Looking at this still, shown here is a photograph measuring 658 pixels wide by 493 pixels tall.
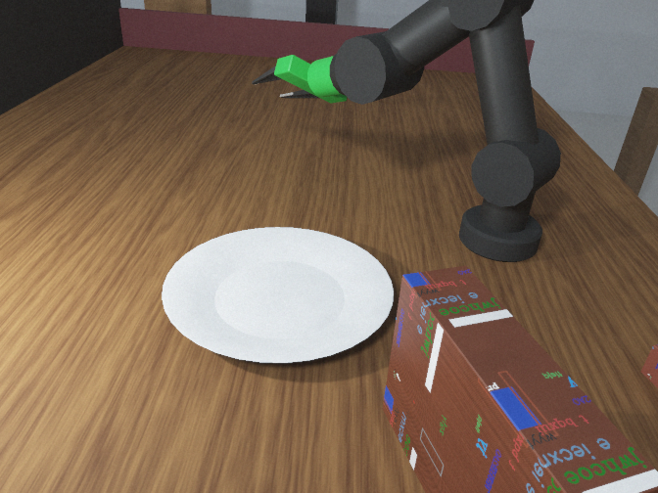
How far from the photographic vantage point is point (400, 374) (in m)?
0.450

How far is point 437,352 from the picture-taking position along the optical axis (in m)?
0.383

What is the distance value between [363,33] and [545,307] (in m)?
1.175

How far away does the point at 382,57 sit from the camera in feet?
2.203

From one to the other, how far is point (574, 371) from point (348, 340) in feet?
0.771

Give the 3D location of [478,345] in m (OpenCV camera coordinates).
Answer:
(0.098, 0.065, 0.357)

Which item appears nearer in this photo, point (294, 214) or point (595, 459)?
point (595, 459)

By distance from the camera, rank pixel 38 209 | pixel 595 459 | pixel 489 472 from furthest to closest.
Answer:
1. pixel 38 209
2. pixel 489 472
3. pixel 595 459

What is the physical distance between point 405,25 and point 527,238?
31.3cm

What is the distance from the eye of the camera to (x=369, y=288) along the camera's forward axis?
63.9cm

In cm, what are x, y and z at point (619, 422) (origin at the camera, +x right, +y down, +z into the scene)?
(26.9, 16.3, 50.2)

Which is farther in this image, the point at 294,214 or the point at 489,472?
the point at 294,214

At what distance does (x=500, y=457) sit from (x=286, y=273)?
396 mm

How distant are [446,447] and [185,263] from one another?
385 mm

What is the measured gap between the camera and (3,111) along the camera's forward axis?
1.099m

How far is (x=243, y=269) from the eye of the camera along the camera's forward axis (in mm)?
675

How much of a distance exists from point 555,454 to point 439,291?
0.146 m

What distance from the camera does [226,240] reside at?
701 millimetres

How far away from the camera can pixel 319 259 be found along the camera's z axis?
2.283 feet

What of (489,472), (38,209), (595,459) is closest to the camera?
(595,459)

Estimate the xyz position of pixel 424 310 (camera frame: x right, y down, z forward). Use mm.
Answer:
(69, 46, 394)

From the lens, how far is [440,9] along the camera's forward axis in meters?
0.653
